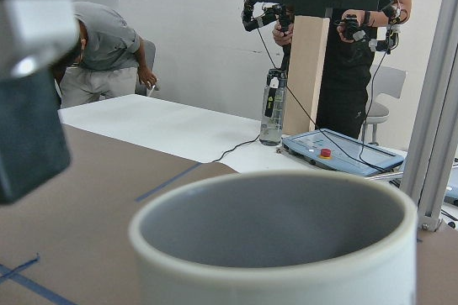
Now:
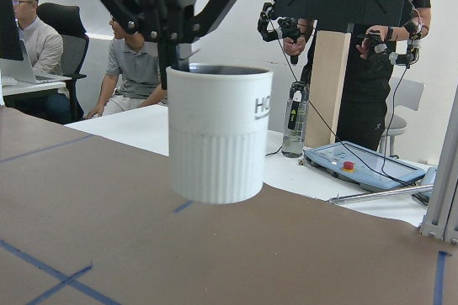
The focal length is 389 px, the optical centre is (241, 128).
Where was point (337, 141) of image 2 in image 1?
[316, 129]
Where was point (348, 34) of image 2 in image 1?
[326, 19]
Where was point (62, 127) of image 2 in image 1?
hidden
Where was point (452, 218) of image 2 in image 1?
[423, 203]
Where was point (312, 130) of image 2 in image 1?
[291, 118]
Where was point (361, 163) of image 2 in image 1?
[339, 150]
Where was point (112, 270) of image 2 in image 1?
[60, 262]
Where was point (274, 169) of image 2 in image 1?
[251, 157]
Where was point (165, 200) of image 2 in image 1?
[127, 189]
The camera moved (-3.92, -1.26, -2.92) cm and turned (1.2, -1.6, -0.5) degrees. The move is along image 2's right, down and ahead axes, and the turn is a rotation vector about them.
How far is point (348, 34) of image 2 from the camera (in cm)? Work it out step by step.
Same point in image 1: (326, 19)
Lens distortion: small
Corrected for the turn = (326, 19) rotated by (-1.2, 1.6, 0.5) degrees = (338, 28)
Shift in x = 338 - 348 = -10 px
Pixels from centre = 338 - 241 = 97 px
Depth = (focal length * move right - pixels from centre * move ahead) / shift = (389 * (-3.92) - 97 * (-2.92)) / (-10) = (-1524.88 - (-283.24)) / (-10) = -1241.64 / (-10) = 124.2 cm
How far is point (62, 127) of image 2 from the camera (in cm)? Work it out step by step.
Same point in image 1: hidden, so can't triangulate
Depth ~ 102.7 cm
